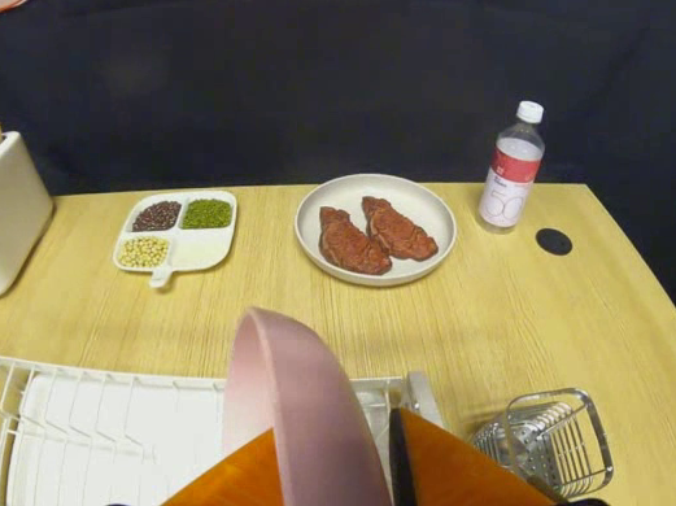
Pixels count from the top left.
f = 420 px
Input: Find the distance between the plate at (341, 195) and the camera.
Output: It's 54.0 centimetres away.
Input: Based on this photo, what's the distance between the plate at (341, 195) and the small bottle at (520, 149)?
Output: 23.1 centimetres
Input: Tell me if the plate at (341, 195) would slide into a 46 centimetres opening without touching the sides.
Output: yes
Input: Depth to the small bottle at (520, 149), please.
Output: Estimated at 43.6 centimetres.
